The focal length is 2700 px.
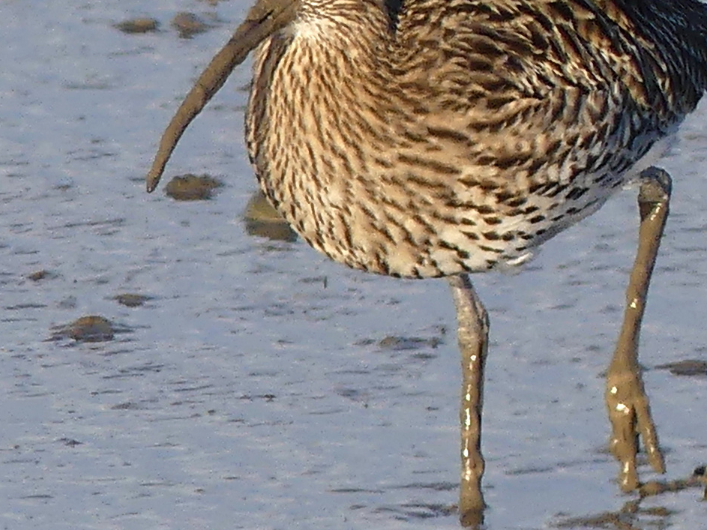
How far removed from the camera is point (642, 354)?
26.2ft

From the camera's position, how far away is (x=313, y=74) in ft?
23.0

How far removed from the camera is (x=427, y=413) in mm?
7609

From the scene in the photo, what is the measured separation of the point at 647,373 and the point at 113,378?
1.55 meters

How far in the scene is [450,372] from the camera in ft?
25.9

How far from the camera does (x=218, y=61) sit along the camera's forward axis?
22.6 ft

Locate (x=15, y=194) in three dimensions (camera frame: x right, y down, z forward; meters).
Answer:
(-1.17, -0.24, 9.36)

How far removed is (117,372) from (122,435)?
1.57 ft

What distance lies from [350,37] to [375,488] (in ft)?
3.89

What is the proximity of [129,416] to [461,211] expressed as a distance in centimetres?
120

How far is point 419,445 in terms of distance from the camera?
24.3 feet

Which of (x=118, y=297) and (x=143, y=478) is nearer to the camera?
(x=143, y=478)

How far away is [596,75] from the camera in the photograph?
24.5 feet

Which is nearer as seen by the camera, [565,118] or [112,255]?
[565,118]

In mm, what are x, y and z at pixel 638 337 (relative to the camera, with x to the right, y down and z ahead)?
(808, 206, 7657)

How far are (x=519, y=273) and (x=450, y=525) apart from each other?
6.21 ft

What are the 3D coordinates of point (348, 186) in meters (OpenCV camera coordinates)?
(-0.01, -0.20, 7.02)

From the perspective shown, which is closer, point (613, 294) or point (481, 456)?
point (481, 456)

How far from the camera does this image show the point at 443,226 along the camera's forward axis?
23.1 ft

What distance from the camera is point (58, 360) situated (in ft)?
26.3

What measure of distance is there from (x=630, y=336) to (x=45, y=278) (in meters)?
2.07
